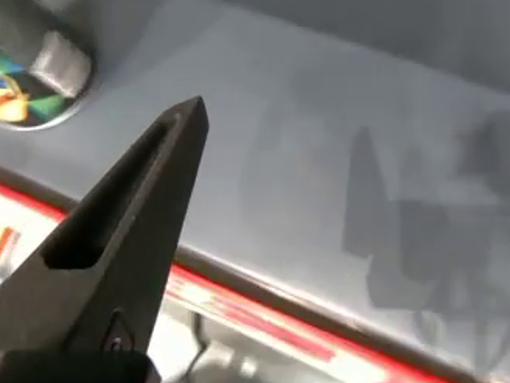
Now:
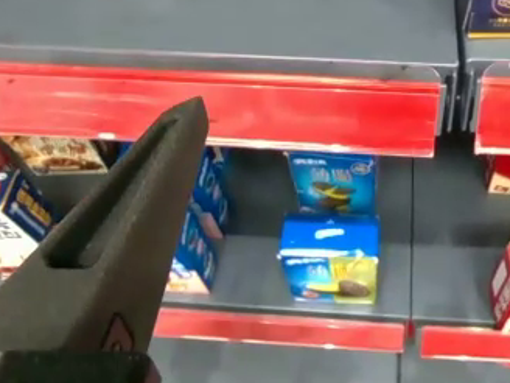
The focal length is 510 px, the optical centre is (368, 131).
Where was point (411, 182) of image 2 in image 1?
hidden
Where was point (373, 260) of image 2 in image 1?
hidden
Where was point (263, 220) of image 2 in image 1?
hidden
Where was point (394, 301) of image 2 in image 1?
hidden
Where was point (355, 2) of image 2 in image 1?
[482, 252]
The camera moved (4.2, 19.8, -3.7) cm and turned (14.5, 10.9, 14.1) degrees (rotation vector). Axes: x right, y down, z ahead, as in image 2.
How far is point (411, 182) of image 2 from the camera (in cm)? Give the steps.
Same point in image 1: hidden, so can't triangulate
Depth by eye ~ 69.8 cm
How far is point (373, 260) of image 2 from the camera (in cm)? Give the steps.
Same point in image 1: hidden, so can't triangulate
Depth by eye ~ 50.3 cm
